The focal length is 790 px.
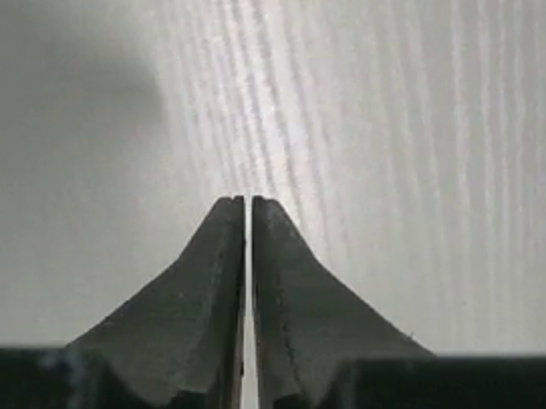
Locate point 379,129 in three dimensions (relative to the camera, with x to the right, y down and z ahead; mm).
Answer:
(28, -21, 211)

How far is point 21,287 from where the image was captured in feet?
0.624

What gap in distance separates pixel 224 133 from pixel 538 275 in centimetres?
11.5

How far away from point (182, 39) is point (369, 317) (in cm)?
11.0

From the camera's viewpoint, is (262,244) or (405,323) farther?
(405,323)

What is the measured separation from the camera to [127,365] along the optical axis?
0.244 ft

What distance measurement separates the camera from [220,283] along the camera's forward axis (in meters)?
0.102

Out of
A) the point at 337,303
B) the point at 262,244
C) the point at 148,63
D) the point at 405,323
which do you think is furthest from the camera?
the point at 405,323

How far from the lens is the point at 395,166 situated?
21.7 cm

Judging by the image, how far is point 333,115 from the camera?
205mm

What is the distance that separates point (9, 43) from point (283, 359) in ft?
0.387

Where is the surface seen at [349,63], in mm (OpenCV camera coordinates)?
(19, -37, 201)

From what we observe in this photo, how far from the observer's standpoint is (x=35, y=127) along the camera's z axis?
177 millimetres

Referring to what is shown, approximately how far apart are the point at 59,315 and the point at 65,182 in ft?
0.114

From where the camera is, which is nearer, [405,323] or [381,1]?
[381,1]

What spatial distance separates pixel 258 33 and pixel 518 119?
8.4 centimetres

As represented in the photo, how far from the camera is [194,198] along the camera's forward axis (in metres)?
0.200

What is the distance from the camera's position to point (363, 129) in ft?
0.689

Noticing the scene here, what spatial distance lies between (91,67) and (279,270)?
0.093 m

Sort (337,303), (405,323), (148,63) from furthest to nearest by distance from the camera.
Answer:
(405,323) > (148,63) > (337,303)

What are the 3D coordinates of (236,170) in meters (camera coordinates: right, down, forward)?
(-0.010, -0.010, 0.201)

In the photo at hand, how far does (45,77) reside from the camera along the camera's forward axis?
0.174 metres
